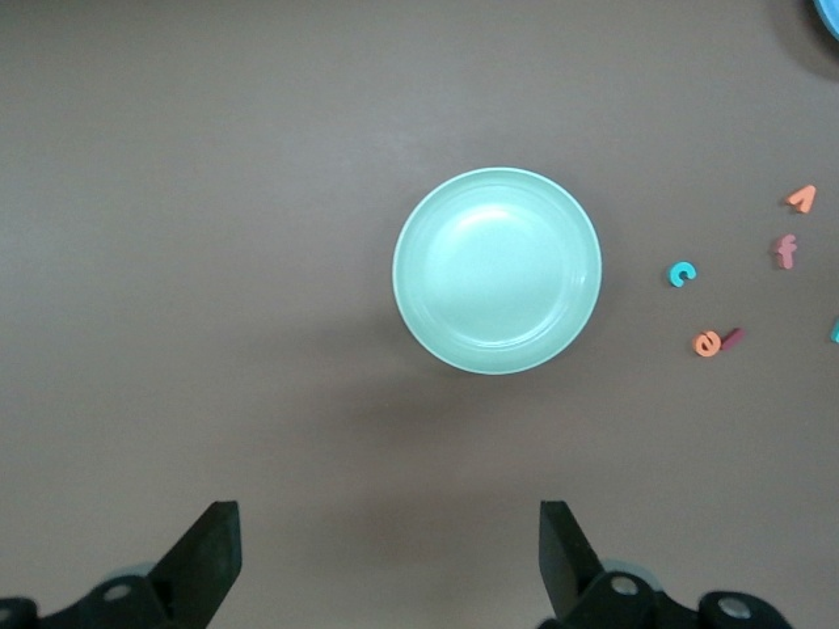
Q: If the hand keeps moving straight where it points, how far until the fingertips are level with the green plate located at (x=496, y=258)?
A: Moving straight along its axis, the tool tip reaches the level of the green plate located at (x=496, y=258) after 33.8 cm.
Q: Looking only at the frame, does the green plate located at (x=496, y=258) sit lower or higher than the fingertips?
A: In the frame, the green plate located at (x=496, y=258) appears higher than the fingertips.
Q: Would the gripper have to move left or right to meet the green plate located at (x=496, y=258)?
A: The lateral correction needed for the green plate located at (x=496, y=258) is to the right.
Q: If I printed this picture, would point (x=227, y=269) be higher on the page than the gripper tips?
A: Yes.
